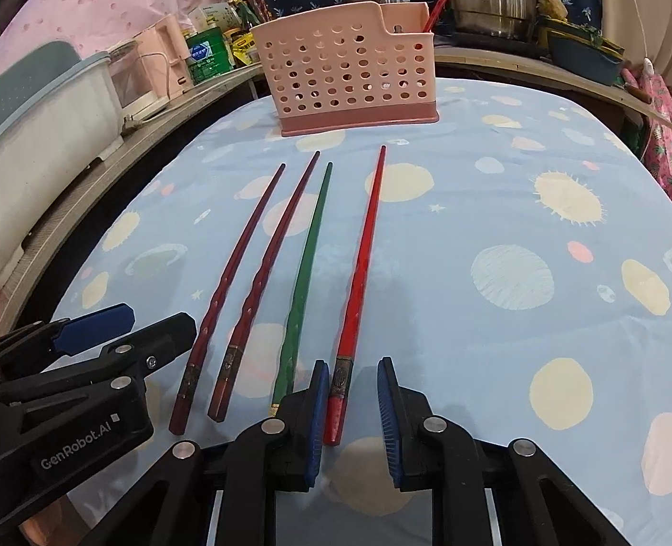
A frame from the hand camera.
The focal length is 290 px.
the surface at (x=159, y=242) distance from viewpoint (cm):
24.1
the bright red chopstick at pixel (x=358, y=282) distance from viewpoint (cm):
15.9
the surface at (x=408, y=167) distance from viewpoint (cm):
22.6
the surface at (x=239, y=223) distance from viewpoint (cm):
22.4
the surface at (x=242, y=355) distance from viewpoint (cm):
14.6
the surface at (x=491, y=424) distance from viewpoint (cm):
9.8
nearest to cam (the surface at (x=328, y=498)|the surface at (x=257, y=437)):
surface at (x=257, y=437)
